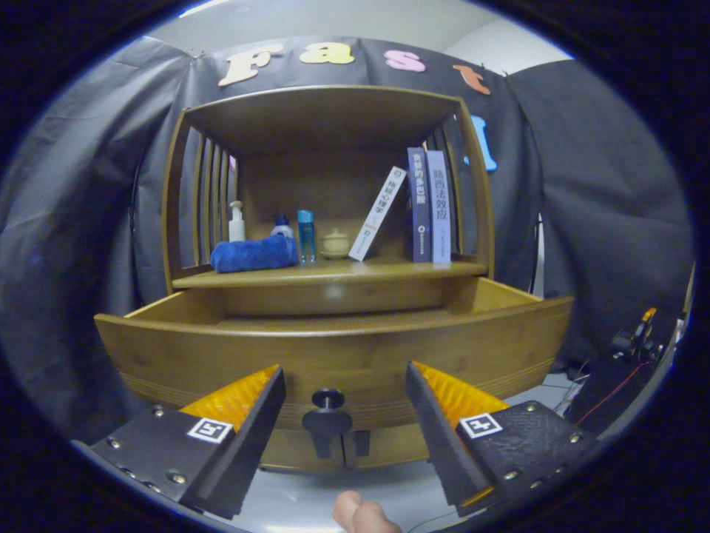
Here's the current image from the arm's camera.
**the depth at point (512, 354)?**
about 16.5 cm

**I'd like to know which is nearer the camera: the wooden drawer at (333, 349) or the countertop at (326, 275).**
the wooden drawer

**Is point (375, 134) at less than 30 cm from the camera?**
nope

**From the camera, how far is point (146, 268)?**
about 57.4 cm

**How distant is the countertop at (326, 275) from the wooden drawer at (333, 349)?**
about 20.8 cm

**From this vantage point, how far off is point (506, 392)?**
about 17.0 cm

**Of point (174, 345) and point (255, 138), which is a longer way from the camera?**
point (255, 138)

